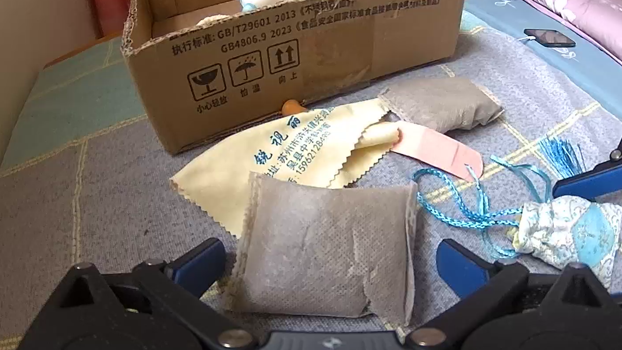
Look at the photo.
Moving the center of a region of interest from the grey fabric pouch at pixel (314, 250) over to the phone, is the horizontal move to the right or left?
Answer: right
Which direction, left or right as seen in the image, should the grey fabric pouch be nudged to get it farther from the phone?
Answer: left
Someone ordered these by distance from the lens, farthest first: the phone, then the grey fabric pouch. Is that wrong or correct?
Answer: correct
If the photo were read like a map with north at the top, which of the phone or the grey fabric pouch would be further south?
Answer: the grey fabric pouch
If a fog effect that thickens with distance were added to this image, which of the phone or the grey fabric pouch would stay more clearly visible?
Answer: the grey fabric pouch
